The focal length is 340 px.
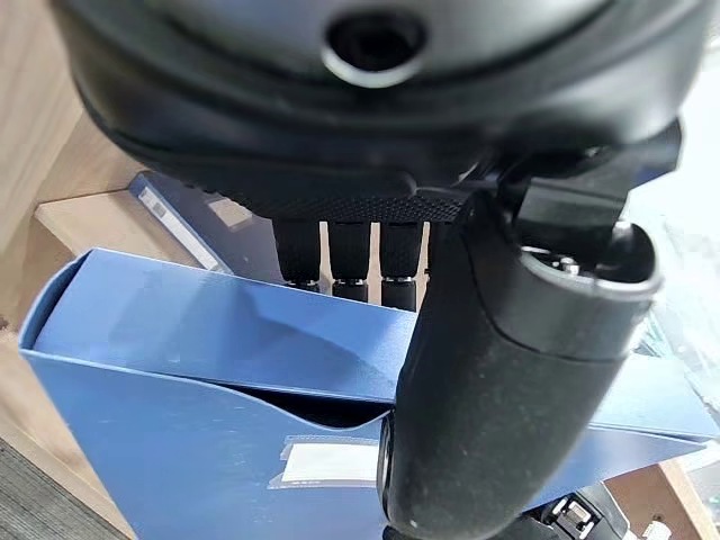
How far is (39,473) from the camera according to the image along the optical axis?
0.545m

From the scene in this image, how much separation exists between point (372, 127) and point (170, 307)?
8.3 centimetres

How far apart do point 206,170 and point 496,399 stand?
0.069m

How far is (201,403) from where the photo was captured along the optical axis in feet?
0.350

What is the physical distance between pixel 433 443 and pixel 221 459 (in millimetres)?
100

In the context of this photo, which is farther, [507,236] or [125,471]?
[125,471]

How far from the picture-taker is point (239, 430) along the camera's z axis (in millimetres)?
117

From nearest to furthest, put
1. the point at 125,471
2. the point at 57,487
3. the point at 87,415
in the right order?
the point at 87,415, the point at 125,471, the point at 57,487

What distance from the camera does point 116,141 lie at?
6.0cm

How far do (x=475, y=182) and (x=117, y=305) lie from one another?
4.04 inches

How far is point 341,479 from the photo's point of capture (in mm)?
151

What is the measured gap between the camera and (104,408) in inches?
4.23

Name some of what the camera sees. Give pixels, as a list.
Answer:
- pale label pocket (330, 462)

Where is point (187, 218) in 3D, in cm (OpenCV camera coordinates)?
(-27.1, -9.4, 49.1)

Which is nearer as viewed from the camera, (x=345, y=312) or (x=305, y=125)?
(x=305, y=125)

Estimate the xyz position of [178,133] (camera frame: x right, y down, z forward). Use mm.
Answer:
(-32, -25, 56)

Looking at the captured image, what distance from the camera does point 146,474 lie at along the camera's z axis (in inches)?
5.54

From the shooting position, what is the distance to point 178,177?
0.067 m
